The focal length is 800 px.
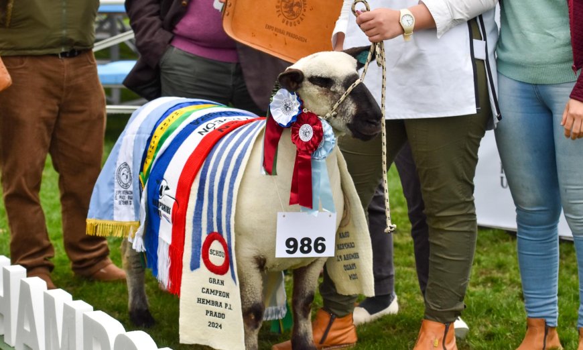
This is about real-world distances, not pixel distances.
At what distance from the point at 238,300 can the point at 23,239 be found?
1971 millimetres

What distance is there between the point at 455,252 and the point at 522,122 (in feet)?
2.07

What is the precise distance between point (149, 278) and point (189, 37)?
1610mm

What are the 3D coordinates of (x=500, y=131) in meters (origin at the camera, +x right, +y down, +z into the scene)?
(0.90, -0.19, 3.44)

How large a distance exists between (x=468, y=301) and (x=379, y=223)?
79 cm

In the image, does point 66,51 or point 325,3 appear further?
point 66,51

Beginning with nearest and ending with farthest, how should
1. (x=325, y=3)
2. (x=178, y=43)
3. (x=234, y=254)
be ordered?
(x=234, y=254) < (x=325, y=3) < (x=178, y=43)

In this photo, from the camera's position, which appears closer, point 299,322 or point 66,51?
point 299,322

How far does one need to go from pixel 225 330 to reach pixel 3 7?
2208 millimetres

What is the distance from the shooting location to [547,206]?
11.4 feet

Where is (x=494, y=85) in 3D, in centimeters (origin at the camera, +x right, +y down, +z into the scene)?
(85, -37, 334)

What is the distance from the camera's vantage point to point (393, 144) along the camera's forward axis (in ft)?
11.7

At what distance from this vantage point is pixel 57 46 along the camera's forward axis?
439cm

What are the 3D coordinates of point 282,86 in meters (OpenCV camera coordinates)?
(-0.04, -0.34, 3.09)

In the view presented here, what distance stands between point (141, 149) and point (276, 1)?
3.08 ft

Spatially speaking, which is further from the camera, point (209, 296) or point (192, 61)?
point (192, 61)

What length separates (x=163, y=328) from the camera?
422 centimetres

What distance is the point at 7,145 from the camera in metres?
4.43

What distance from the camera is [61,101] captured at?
4.53 m

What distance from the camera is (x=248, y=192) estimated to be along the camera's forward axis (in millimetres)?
3152

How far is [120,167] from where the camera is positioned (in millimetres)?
3822

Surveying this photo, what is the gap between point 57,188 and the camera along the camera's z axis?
287 inches

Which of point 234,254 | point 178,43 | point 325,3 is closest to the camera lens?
point 234,254
